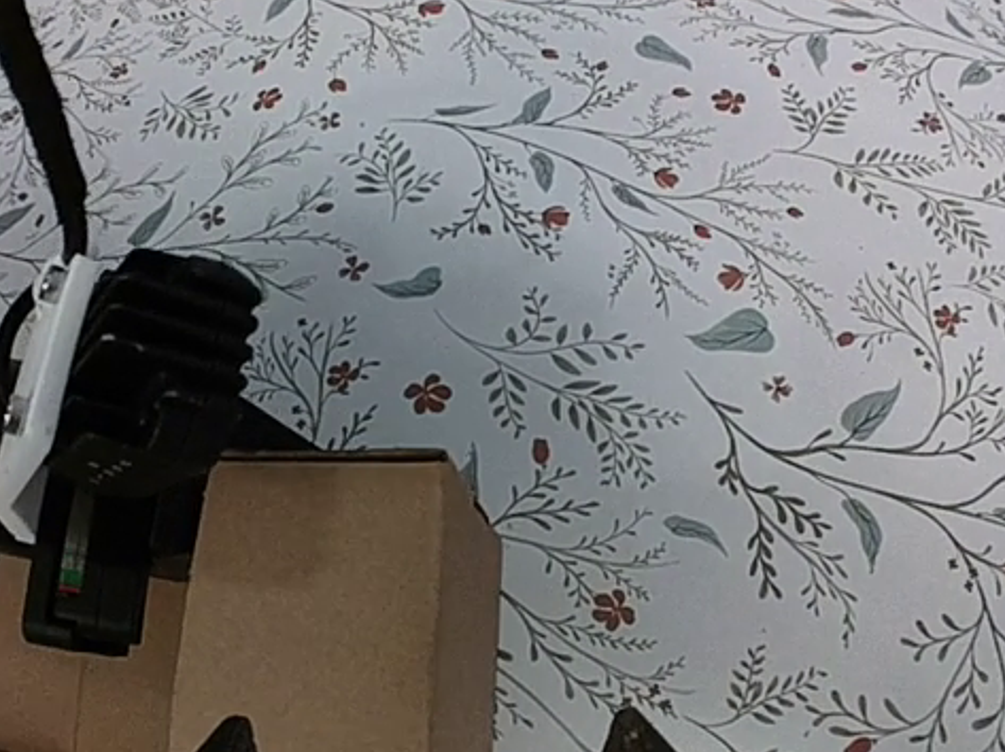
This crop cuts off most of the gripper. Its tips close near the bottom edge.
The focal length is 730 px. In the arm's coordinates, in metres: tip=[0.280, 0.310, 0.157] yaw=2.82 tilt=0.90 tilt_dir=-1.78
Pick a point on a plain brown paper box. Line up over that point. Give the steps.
Plain brown paper box: pixel (334, 614)
Where the gripper would land: (467, 735)
Error right in the picture ≈ -0.026 m
Error up in the picture ≈ 0.026 m
Picture right, in the arm's axes = (cos(yaw), sin(yaw)) = (cos(2.82), sin(2.82)) = (-0.949, 0.316)
Picture up, in the arm's axes = (-sin(yaw), cos(yaw)) = (-0.316, -0.949)
Move = error right × picture right + error up × picture up = -0.026 × (-0.949, 0.316) + 0.026 × (-0.316, -0.949) = (0.016, -0.033) m
Target = tip + move = (0.280, 0.310) + (0.016, -0.033) = (0.296, 0.277) m
Length of the move = √(0.016² + (-0.033)²) = 0.037 m
Lined up to begin with (within 0.02 m)? 0.037 ≥ 0.02, so no
